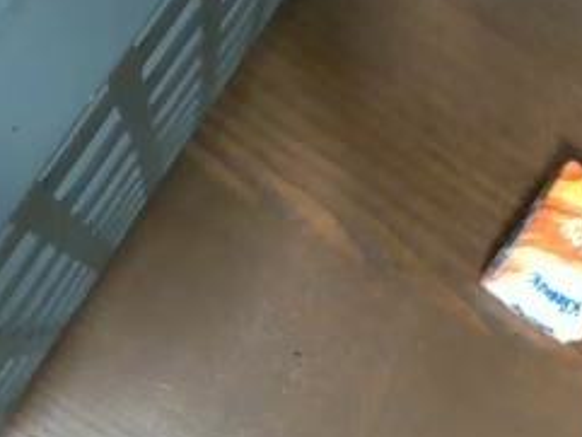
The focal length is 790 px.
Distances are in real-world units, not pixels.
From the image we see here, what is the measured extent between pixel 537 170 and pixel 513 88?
0.147ft

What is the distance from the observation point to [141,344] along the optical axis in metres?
0.370

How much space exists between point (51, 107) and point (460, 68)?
12.59 inches

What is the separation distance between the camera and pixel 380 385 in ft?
1.217

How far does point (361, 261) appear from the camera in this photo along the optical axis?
382mm

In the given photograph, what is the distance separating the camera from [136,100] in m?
0.206

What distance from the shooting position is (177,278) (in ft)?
1.234

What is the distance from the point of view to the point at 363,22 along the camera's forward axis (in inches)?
15.96

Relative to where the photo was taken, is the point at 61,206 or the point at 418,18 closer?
the point at 61,206

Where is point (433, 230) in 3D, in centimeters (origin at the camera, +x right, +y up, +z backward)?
(7.2, -0.6, -38.6)

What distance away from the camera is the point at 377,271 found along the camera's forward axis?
1.251 ft

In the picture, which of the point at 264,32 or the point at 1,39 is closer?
the point at 1,39

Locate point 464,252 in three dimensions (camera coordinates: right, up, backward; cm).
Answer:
(8.7, -1.7, -38.5)

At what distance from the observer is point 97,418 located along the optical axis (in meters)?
0.363

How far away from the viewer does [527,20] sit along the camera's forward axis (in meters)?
0.410

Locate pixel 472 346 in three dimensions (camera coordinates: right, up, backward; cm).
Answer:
(9.0, -6.3, -37.6)

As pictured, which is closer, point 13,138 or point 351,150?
point 13,138

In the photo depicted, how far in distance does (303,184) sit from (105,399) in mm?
136

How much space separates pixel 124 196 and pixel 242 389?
0.132m

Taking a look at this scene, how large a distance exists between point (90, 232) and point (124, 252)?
11.8cm

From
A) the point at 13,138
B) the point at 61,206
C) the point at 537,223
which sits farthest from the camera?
the point at 537,223

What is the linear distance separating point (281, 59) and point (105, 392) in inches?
7.11

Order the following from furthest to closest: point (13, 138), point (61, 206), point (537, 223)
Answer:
point (537, 223), point (61, 206), point (13, 138)
